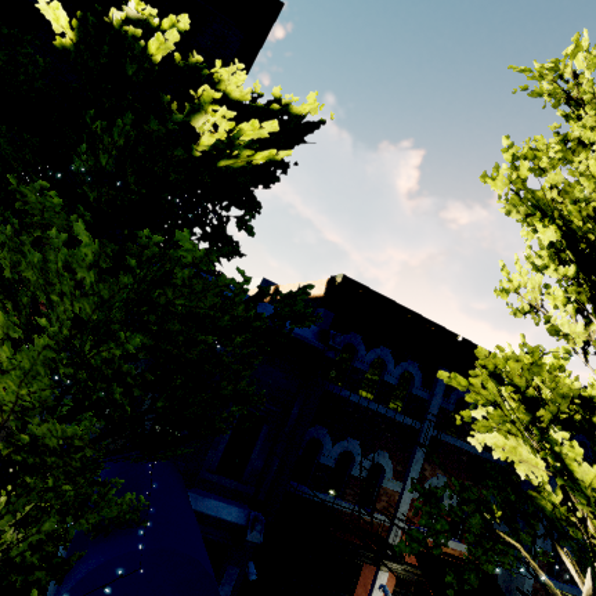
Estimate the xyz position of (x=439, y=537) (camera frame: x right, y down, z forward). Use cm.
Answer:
(239, 397, 803)

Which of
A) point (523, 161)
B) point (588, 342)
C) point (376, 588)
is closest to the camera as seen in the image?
point (523, 161)

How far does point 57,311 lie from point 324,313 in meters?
7.75

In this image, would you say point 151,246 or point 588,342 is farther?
point 588,342

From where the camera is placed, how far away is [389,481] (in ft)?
40.7

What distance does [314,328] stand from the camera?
10.4m

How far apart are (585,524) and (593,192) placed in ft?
20.4

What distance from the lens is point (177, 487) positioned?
7789 mm

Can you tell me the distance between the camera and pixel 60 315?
4.52m

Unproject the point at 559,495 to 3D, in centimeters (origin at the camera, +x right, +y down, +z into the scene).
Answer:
(591, 438, 1058)

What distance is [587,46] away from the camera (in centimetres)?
946

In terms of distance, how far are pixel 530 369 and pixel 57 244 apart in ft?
27.4

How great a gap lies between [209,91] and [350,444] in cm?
1019

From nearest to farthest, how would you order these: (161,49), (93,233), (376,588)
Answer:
(161,49) < (93,233) < (376,588)

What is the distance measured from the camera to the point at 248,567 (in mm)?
9789

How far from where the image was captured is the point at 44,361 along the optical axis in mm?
3962

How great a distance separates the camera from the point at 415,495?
41.6 ft

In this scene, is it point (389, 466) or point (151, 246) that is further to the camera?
point (389, 466)

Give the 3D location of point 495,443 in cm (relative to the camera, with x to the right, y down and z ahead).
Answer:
(411, 294, 961)

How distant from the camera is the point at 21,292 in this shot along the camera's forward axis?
470 centimetres

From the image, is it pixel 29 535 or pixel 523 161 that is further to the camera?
pixel 523 161

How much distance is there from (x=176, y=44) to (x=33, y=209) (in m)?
6.87

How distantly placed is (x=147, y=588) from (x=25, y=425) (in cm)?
231
